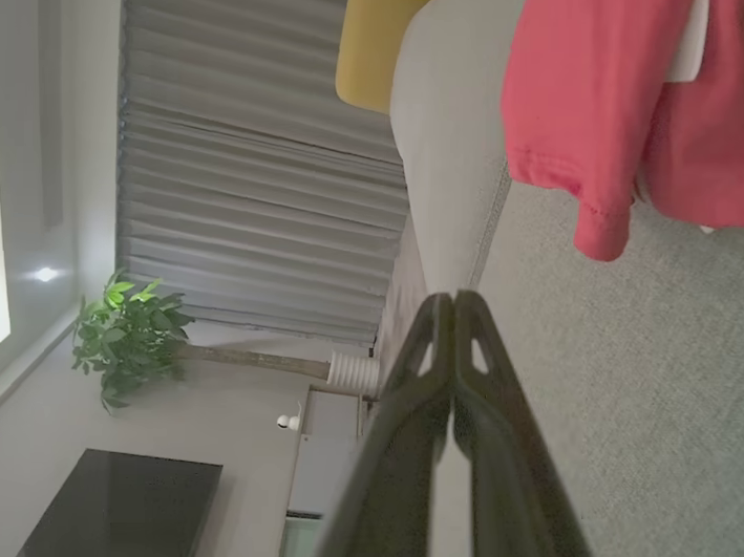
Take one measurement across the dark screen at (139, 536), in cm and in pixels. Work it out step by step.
Real span ≈ 72.8 cm
Edges: (37, 524), (197, 543)
Apparent span = √((197 - 37)² + (543 - 524)²) = 161 px
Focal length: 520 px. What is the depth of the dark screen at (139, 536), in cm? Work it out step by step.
Distance = focal length × real span / apparent span = 520 × 72.8 / 161 = 235.1 cm
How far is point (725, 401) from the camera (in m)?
0.156
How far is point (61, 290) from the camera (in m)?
3.687
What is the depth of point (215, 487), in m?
2.702
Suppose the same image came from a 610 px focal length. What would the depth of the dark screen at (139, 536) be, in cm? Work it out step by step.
Distance = focal length × real span / apparent span = 610 × 72.8 / 161 = 275.8 cm
